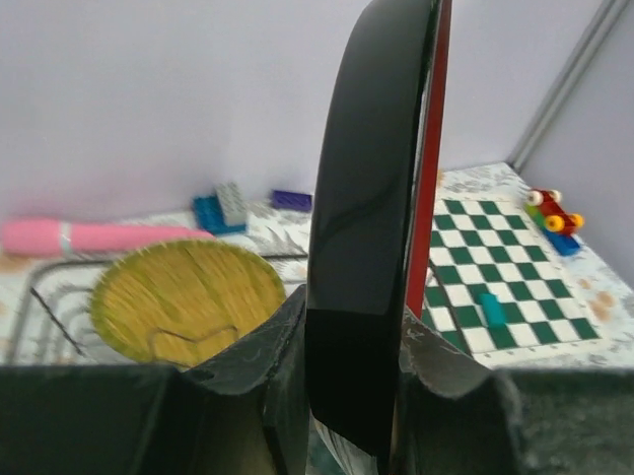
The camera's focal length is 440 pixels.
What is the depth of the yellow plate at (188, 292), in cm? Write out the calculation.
Physical size ~ 16.4 cm
Edge pixels: (103, 339), (262, 259)
Size in pixels = sqrt((262 - 103)**2 + (339 - 259)**2) = 178 px
Distance = focal length * physical size / size in pixels = 440 * 16.4 / 178 = 40.5 cm
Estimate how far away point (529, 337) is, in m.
0.62
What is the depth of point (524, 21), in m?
0.66
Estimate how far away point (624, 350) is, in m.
0.64
